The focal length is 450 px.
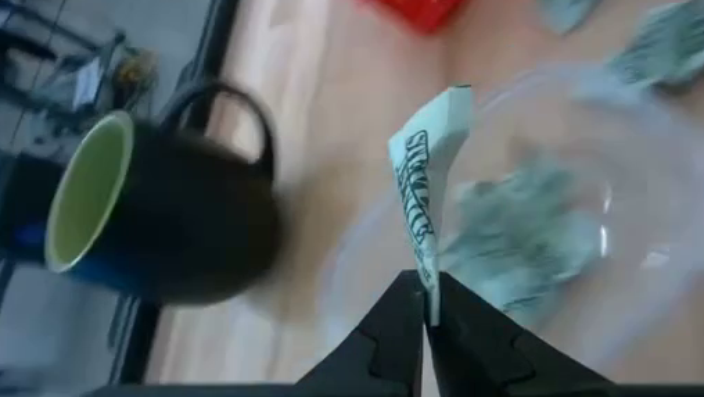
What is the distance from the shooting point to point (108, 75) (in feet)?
9.363

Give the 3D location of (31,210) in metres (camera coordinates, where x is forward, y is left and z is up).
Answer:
(2.201, 1.499, -0.058)

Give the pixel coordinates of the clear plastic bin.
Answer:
(546, 222)

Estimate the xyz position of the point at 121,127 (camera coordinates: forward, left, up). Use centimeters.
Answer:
(24.5, 12.0, 3.7)

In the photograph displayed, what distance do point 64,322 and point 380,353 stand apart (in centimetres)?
290.9

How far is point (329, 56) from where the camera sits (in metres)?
0.322

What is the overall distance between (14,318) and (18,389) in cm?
56.8

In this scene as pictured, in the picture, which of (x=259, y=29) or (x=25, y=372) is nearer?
(x=259, y=29)

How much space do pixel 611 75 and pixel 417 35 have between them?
0.405 ft

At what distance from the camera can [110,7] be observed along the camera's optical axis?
3.478 metres

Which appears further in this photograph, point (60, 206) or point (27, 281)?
point (27, 281)

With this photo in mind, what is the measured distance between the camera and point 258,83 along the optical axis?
0.369m

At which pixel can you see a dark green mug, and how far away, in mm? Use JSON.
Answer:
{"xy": [160, 208], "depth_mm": 224}

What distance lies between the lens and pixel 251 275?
272 mm

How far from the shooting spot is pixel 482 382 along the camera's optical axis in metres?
0.063

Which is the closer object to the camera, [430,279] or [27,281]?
[430,279]

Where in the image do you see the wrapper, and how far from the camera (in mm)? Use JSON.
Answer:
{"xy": [424, 276], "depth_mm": 95}

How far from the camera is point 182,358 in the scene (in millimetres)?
324

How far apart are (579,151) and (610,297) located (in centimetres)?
6.3

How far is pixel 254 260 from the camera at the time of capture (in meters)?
0.267
